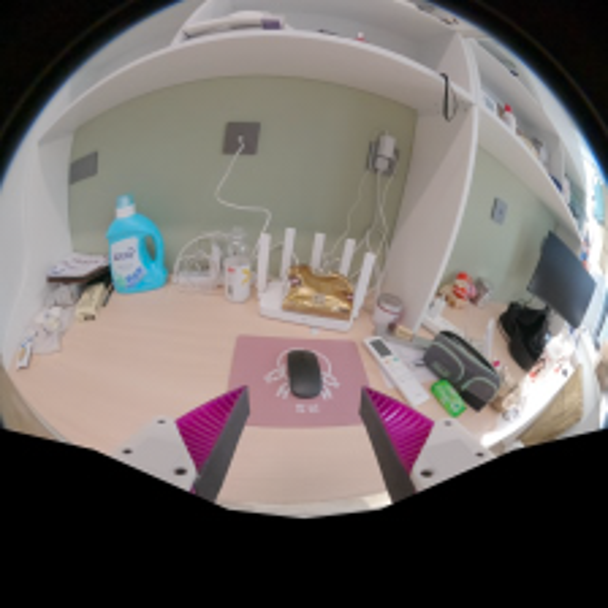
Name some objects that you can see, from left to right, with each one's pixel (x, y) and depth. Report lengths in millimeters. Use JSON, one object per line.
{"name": "blue detergent bottle", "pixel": [131, 267], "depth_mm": 507}
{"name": "white plastic bottle", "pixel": [237, 264], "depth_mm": 533}
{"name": "pink mouse pad", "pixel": [259, 362], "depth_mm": 441}
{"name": "white wifi router", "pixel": [272, 294], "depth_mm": 581}
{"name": "black computer mouse", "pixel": [302, 365], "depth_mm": 428}
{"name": "gold foil package", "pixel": [308, 291], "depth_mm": 528}
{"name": "glass jar", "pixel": [386, 308], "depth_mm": 554}
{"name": "white remote control", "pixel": [400, 375], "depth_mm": 432}
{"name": "green packet", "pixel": [443, 392], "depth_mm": 399}

